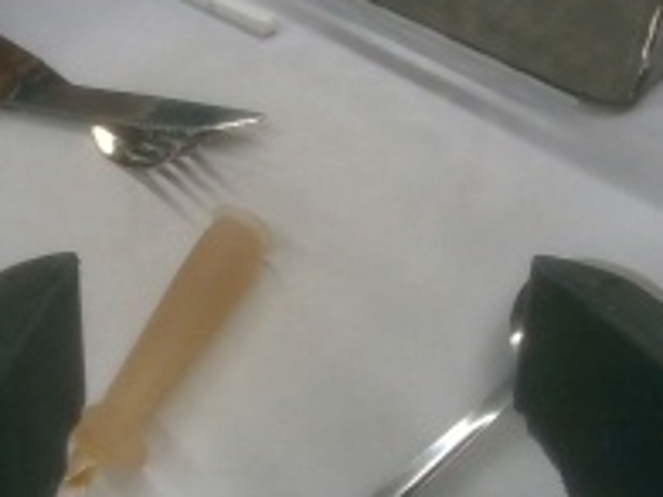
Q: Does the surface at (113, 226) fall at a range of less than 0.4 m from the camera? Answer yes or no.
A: Yes
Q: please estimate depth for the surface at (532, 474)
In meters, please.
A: The depth is 0.179 m.
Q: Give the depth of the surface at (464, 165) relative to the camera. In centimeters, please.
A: Looks like 24.1 cm.
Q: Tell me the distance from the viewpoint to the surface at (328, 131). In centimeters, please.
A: Maybe 25.6 cm.
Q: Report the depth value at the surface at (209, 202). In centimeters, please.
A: Roughly 24.0 cm.
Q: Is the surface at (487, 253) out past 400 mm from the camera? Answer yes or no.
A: No
